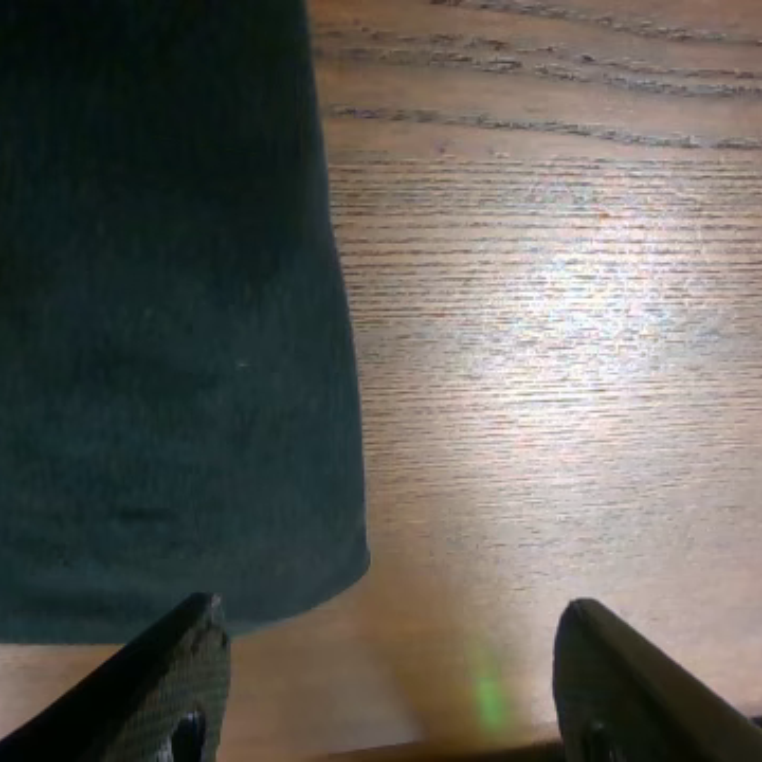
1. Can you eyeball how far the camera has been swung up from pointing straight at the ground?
40 deg
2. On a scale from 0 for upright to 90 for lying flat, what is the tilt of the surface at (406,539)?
90 deg
